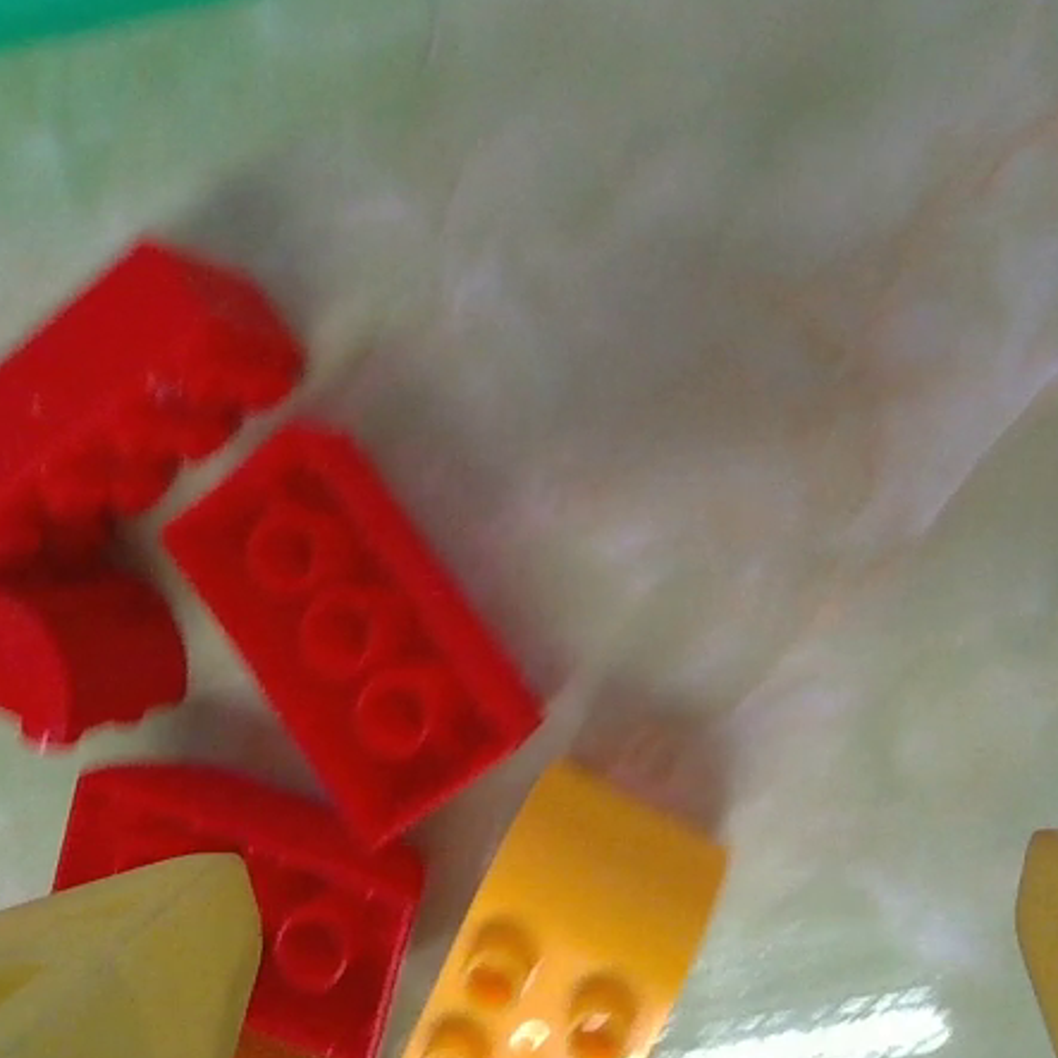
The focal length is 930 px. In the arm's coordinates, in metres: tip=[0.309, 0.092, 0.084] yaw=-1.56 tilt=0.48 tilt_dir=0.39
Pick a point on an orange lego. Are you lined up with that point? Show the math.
Orange lego: at (564, 942)
Going straight down, the gripper lands at: (712, 733)
Gap right in the image ≈ -0.017 m
Gap up in the image ≈ -0.021 m
Image right, in the arm's axes = (cos(yaw), sin(yaw)) = (cos(-1.56), sin(-1.56)) = (0.011, -1.000)
Image up, in the arm's axes = (-sin(yaw), cos(yaw)) = (1.000, 0.011)
Move = gap right × image right + gap up × image up = -0.017 × (0.011, -1.000) + (-0.021) × (1.000, 0.011) = (-0.021, 0.017) m
New position = tip + move = (0.309, 0.092) + (-0.021, 0.017) = (0.288, 0.109) m
Distance to move = √((-0.021)² + 0.017²) = 0.027 m
Lined up (within 0.02 m)? 0.027 ≥ 0.02, so no
